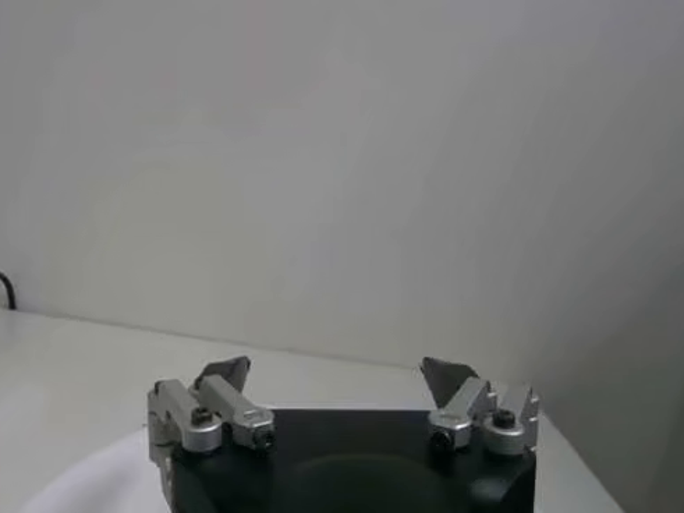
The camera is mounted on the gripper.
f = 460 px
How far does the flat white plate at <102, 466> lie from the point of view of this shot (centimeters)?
~28.7 centimeters
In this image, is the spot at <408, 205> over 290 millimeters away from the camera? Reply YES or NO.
YES
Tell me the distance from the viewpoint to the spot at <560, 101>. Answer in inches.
~19.9 inches
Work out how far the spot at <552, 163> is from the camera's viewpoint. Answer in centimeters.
~51.8 centimeters
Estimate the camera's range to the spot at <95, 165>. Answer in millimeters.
~531 millimeters
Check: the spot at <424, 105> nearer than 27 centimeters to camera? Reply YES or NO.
NO
